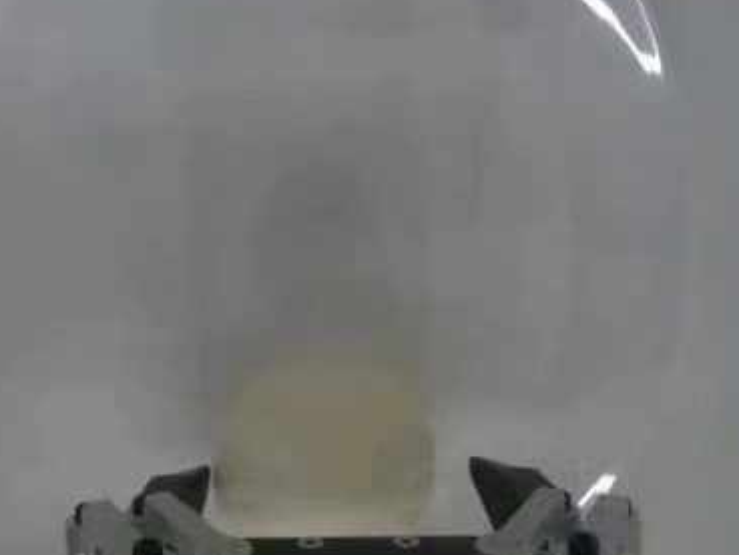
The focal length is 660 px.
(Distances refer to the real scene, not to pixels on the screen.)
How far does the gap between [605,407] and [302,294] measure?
136mm

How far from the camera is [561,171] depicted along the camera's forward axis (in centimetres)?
27.0

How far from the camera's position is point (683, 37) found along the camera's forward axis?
0.302 meters

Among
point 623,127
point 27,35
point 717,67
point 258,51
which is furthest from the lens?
point 717,67

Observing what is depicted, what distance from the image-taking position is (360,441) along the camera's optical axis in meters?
0.248

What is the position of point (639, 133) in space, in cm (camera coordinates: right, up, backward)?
(10.6, 5.6, -27.5)

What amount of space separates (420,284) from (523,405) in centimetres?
6.7

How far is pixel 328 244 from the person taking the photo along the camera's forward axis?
0.244m

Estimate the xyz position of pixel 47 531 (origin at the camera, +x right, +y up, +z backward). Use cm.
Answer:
(-10.8, -8.5, -20.8)

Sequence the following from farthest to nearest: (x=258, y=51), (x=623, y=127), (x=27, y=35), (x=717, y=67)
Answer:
(x=717, y=67) → (x=623, y=127) → (x=258, y=51) → (x=27, y=35)

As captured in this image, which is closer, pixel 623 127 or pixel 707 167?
pixel 623 127

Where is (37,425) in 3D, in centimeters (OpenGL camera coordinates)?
(-11.1, -4.9, -20.8)

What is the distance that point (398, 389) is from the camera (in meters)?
0.254

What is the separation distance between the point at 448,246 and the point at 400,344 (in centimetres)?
4.2

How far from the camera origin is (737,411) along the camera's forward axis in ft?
1.053

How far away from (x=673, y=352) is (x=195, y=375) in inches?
8.16

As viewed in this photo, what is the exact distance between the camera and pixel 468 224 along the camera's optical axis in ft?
0.865

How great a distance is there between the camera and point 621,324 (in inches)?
10.97

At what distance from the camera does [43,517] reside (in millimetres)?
208

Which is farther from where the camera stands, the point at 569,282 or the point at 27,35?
the point at 569,282

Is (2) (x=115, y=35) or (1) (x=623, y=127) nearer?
(2) (x=115, y=35)

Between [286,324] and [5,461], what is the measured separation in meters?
0.105

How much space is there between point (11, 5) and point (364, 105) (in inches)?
4.73
